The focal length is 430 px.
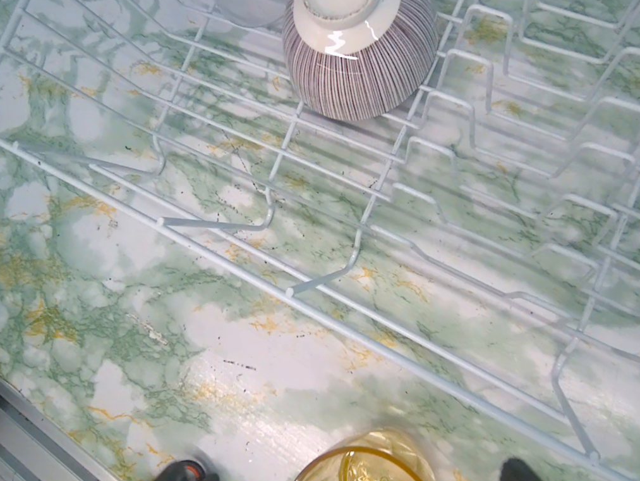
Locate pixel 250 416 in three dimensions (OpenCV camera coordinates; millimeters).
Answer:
(-49, 123, 317)

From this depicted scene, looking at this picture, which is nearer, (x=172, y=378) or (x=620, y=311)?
(x=620, y=311)

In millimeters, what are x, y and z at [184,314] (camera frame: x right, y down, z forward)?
(-107, 56, 346)

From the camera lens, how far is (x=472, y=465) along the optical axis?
27.0 centimetres

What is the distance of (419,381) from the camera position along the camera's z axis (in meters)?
0.286

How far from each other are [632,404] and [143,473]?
0.347 meters

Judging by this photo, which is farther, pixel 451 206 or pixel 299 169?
pixel 299 169

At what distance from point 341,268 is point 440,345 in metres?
0.085

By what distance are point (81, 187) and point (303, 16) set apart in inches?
6.61

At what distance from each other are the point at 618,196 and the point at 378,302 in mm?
172

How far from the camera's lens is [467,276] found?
0.938 ft

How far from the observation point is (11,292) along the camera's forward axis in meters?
0.399

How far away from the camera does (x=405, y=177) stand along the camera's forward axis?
12.23 inches

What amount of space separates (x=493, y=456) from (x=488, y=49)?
266 millimetres

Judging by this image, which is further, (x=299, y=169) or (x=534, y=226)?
(x=299, y=169)

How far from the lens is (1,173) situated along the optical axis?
1.394 ft

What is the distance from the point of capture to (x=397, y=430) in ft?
0.939

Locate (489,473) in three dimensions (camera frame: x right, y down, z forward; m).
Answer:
(0.110, 0.141, 0.266)

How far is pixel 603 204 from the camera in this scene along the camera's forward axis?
0.886ft

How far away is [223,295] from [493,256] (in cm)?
20.4

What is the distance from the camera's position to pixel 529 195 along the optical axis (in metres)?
0.283
